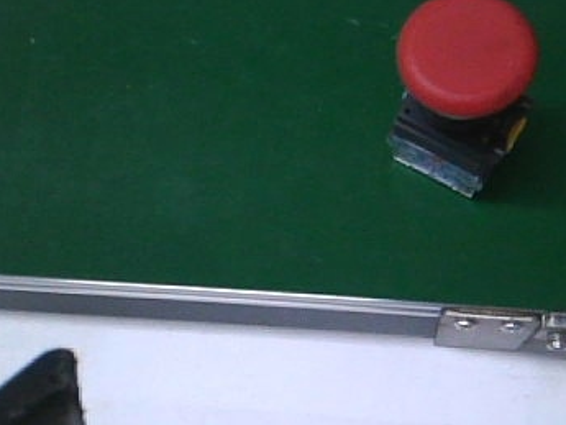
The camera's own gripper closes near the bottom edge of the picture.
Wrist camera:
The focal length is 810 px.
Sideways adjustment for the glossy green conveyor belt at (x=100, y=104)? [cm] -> That's 9.2 cm left.
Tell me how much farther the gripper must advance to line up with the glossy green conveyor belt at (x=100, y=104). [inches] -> Close to 7.8 in.
